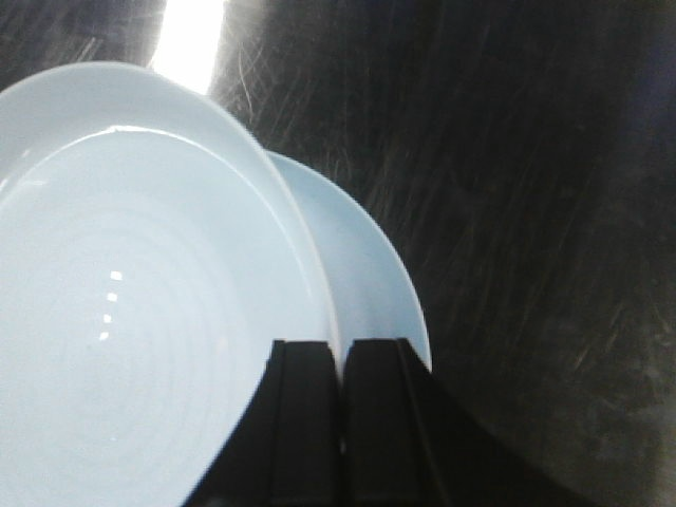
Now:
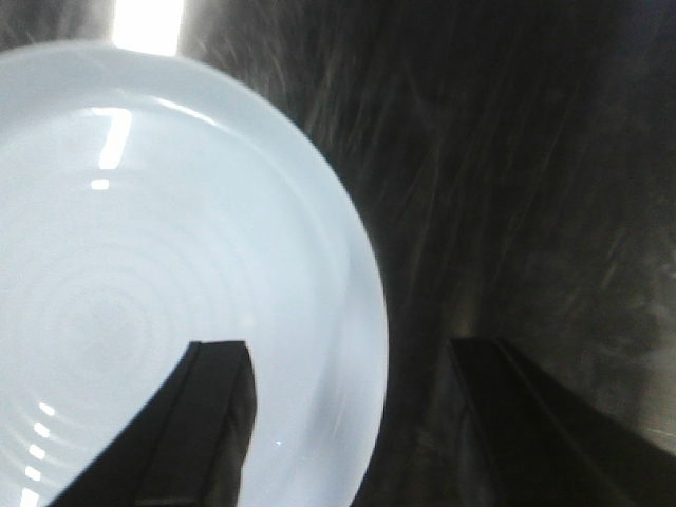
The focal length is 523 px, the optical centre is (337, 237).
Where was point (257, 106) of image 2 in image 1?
[327, 185]
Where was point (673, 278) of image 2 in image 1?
[664, 346]
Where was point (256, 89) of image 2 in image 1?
[327, 172]
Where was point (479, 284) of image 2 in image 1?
[504, 342]
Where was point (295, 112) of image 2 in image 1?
[358, 192]
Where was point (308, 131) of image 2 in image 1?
[368, 207]
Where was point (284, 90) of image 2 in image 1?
[350, 174]
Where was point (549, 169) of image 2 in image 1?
[563, 251]
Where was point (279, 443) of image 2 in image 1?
hidden
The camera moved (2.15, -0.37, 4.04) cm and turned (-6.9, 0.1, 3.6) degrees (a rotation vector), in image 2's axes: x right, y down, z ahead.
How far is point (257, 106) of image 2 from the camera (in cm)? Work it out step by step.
Same point in image 1: (327, 185)
Lens distortion: small
With the camera's turn undone = (327, 185) rotated by (6.9, -0.1, -3.6) degrees = (321, 121)
Parallax in x = 321 - 257 = 64 px
Pixels from centre = 321 - 337 = -16 px
Depth = (focal length · move right - pixels from centre · move ahead) / parallax = (523 · 2.15 - (-16) · 4.04) / 64 = (1124.45 - (-64.64)) / 64 = 1189.09 / 64 = 18.6 cm
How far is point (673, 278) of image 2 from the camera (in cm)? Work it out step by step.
Same point in image 1: (664, 346)
Lens distortion: small
With the camera's turn undone = (664, 346) rotated by (6.9, -0.1, -3.6) degrees = (662, 261)
Parallax in y = 261 - 278 = -17 px
Pixels from centre = 261 - 237 = 24 px
Depth = (focal length · move down - pixels from centre · move ahead) / parallax = (523 · (-0.37) - 24 · 4.04) / (-17) = (-193.51 - 96.96) / (-17) = -290.47 / (-17) = 17.1 cm
